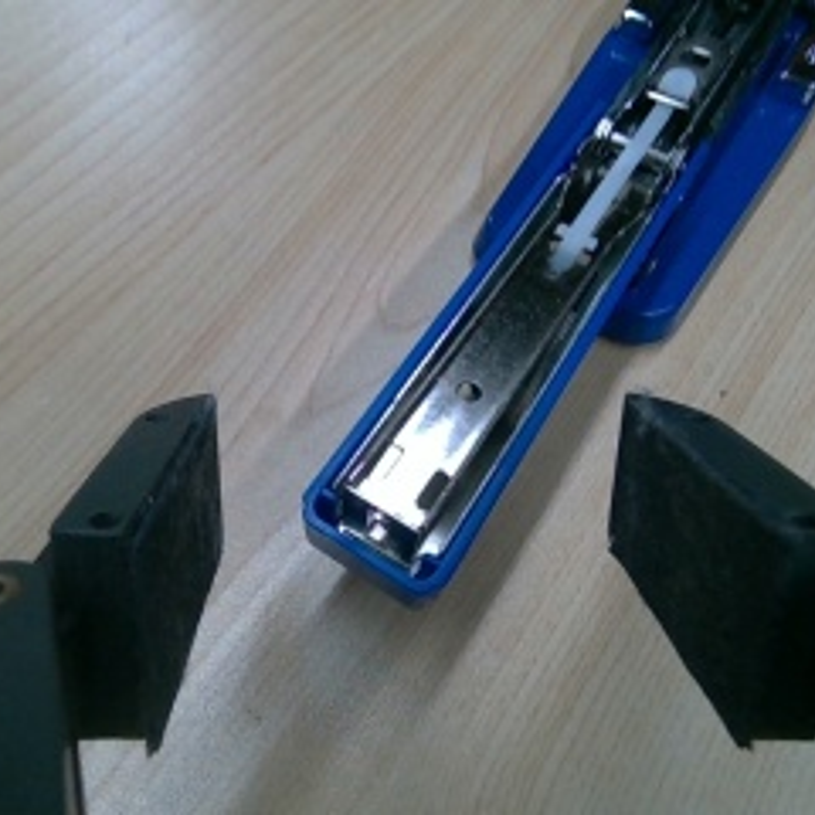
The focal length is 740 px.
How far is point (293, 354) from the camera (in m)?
0.168
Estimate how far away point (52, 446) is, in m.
0.158
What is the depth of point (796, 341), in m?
0.168
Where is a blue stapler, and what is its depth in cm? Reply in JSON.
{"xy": [633, 195], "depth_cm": 14.9}
